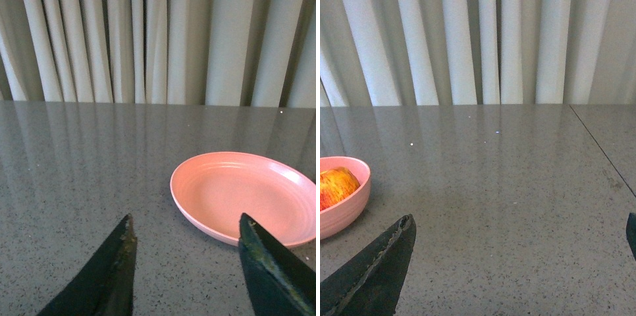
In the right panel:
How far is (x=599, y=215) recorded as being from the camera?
0.32 metres

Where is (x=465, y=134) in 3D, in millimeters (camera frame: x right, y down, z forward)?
(-26, -49, 551)

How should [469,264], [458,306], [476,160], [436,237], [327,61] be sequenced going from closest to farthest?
[458,306]
[469,264]
[436,237]
[476,160]
[327,61]

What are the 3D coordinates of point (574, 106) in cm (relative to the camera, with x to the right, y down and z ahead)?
(25.3, -13.6, 67.5)

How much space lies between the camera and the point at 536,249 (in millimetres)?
281

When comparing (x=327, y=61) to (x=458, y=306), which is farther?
(x=327, y=61)

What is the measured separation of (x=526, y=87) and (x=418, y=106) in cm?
29.7

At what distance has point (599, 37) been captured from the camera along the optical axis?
625mm

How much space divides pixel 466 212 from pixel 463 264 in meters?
0.08

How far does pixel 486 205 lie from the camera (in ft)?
1.15

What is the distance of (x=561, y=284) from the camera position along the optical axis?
24.3 centimetres

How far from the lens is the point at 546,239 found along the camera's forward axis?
292mm

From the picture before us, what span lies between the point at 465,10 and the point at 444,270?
572mm

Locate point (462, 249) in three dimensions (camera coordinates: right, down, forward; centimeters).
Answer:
(-1.7, 10.1, 28.7)

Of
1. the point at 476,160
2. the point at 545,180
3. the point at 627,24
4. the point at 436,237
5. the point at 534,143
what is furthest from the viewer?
the point at 627,24

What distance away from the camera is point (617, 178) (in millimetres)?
388

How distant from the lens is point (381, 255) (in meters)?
0.08

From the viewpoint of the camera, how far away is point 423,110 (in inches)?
27.16

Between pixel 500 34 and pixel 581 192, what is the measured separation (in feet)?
1.50

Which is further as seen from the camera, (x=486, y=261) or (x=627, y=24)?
(x=627, y=24)

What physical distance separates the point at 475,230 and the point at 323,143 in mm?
405

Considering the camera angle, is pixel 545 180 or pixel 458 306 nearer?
pixel 458 306

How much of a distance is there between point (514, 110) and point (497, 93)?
0.255ft
